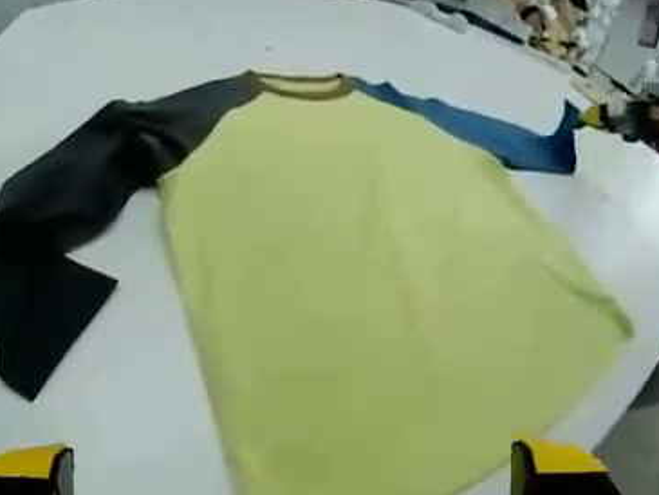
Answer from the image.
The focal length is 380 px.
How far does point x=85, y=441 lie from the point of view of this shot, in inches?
5.5 in.

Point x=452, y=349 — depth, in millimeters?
228 mm.

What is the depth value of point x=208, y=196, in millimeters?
265 mm.

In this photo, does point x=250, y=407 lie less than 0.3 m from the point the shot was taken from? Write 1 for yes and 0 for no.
1

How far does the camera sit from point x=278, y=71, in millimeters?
453 mm.

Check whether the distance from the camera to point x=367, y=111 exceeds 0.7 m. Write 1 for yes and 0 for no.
0

